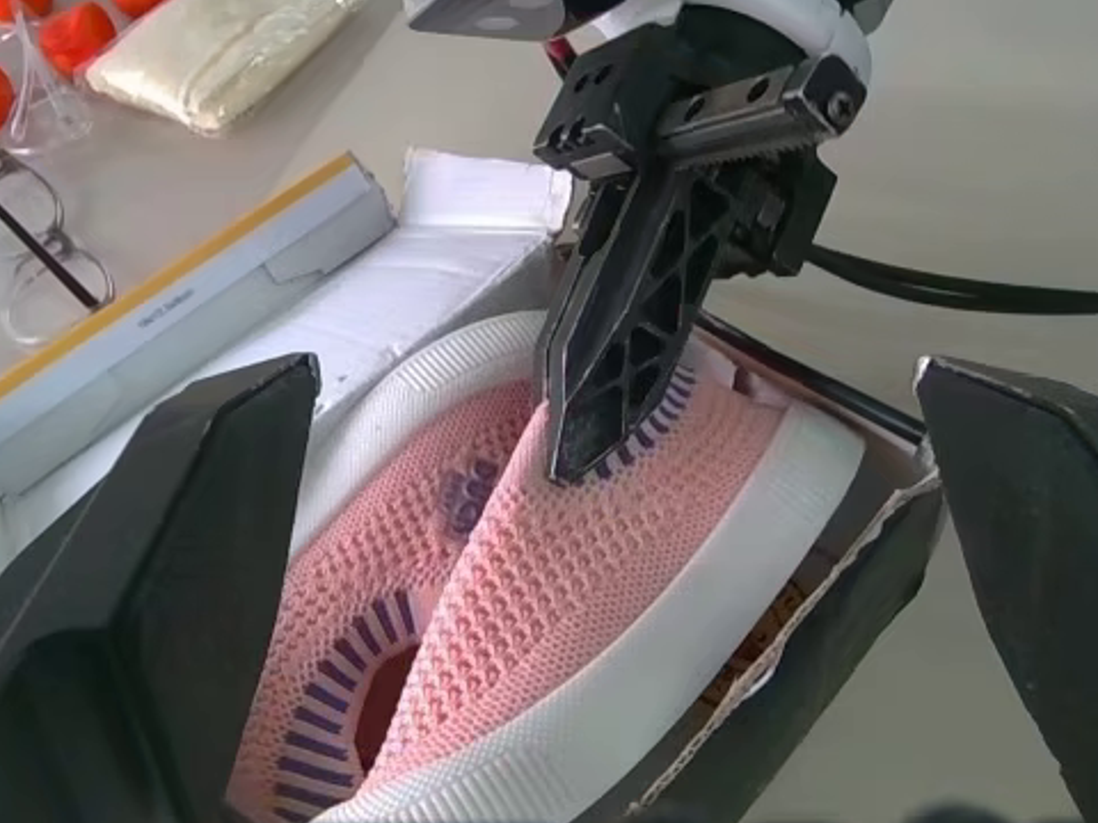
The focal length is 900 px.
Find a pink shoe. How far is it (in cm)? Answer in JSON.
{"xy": [396, 488], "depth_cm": 23.3}
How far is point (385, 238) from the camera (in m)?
0.35
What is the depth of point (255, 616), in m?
0.08
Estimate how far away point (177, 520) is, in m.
0.07
